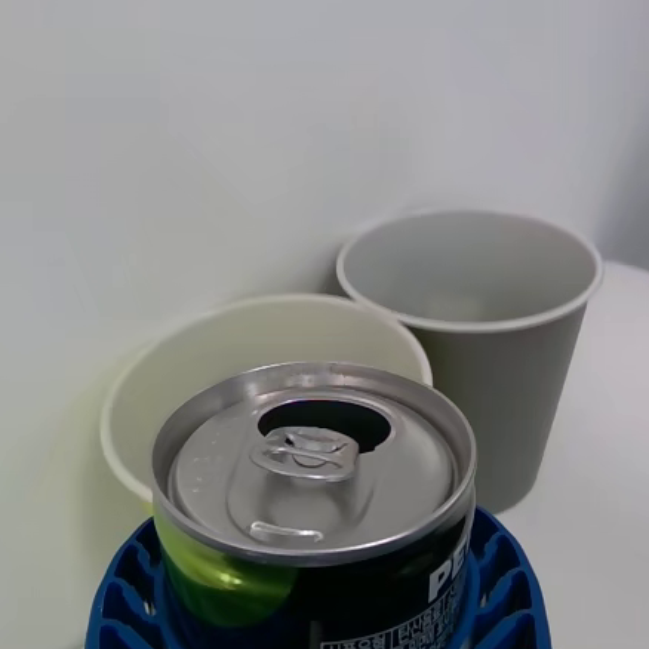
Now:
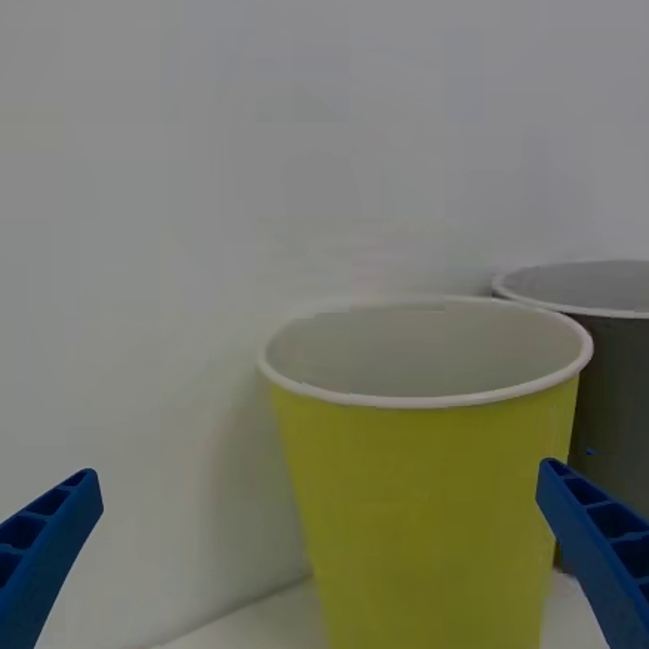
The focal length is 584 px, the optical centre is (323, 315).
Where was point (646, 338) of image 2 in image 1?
[478, 346]
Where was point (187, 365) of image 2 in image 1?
[23, 431]
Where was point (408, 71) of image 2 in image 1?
[223, 59]
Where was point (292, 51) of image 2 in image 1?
[75, 62]
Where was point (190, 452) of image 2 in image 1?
[47, 505]
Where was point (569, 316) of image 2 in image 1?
[410, 325]
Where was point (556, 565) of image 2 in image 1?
hidden
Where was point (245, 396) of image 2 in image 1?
[95, 438]
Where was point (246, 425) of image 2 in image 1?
[102, 463]
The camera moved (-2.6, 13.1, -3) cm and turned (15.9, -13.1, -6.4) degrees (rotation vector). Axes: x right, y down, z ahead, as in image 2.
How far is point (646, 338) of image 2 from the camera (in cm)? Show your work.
Match in image 1: (478, 346)
Lens distortion: small
Without the rotation = (478, 346) rotated by (-15.9, 13.1, 6.4) degrees = (634, 556)
Disparity in y = 556 - 338 = 218 px
Pixels from centre = 556 - 315 = 241 px
Depth = (focal length * move down - pixels from centre * move ahead) / disparity = (584 * 13.1 - 241 * (-3)) / 218 = (7650.4 - (-723)) / 218 = 8373.4 / 218 = 38.4 cm
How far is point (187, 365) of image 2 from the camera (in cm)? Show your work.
Match in image 1: (23, 431)
Lens distortion: small
Without the rotation = (23, 431) rotated by (-15.9, 13.1, 6.4) degrees = (139, 566)
Disparity in y = 566 - 365 = 201 px
Pixels from centre = 566 - 315 = 251 px
Depth = (focal length * move down - pixels from centre * move ahead) / disparity = (584 * 13.1 - 251 * (-3)) / 201 = (7650.4 - (-753)) / 201 = 8403.4 / 201 = 41.8 cm
